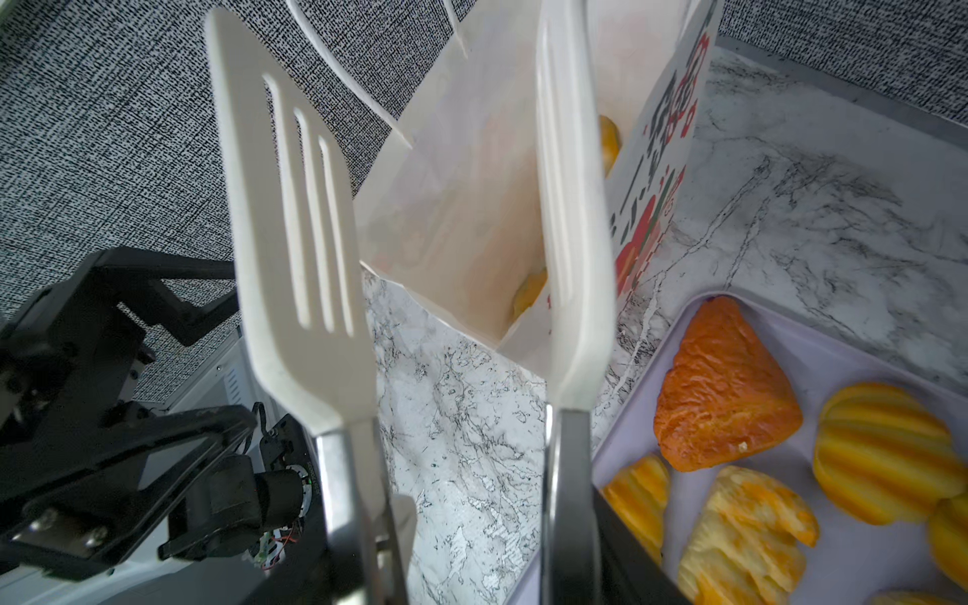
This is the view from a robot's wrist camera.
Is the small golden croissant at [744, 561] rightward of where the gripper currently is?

Yep

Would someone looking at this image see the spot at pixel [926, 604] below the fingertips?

Yep.

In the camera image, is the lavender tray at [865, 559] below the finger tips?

Yep.

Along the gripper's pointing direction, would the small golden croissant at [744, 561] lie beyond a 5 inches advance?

Nope

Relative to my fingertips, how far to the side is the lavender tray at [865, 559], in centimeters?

Best guess: 28.7 centimeters to the right.

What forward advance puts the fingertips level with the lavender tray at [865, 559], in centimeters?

About 7.2 centimeters, forward only.

